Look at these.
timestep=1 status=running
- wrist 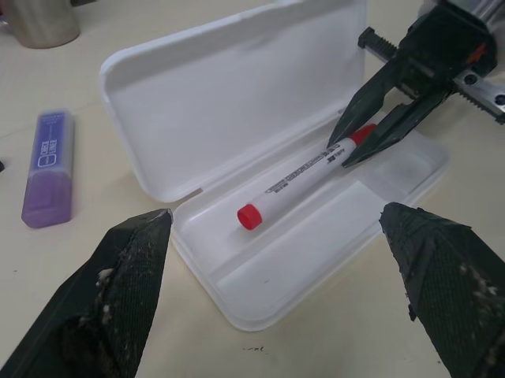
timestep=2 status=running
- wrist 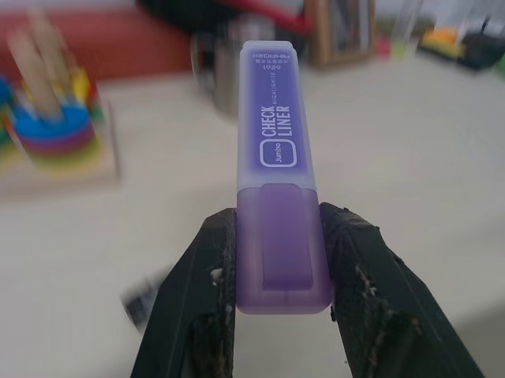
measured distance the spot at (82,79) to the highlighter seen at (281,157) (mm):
265
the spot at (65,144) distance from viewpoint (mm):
229
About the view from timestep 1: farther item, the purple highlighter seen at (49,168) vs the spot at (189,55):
purple highlighter seen at (49,168)
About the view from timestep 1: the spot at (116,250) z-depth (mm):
70
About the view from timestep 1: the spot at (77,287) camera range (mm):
61
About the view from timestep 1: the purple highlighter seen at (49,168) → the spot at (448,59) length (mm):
272
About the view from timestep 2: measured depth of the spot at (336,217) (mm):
90
